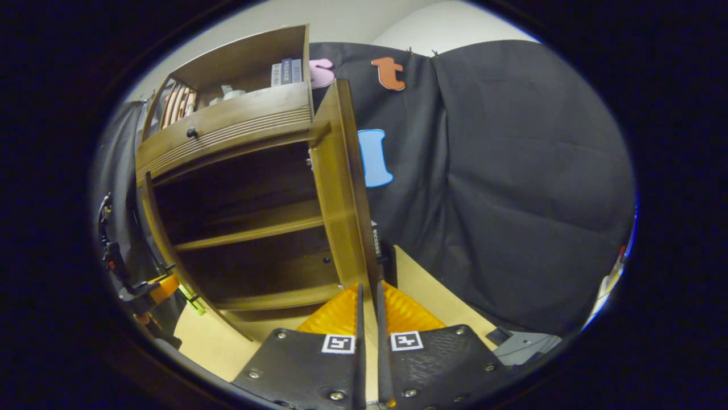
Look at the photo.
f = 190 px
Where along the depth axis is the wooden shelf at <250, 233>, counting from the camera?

Maybe 394 mm.

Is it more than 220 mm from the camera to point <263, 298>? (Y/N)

Y

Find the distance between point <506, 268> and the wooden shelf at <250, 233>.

Looks like 1107 mm.

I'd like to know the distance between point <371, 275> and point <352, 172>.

About 95 mm, straight-line.

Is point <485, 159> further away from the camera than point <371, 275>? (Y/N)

Y

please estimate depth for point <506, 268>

Depth: 693 mm.

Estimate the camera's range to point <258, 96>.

Around 275 mm.

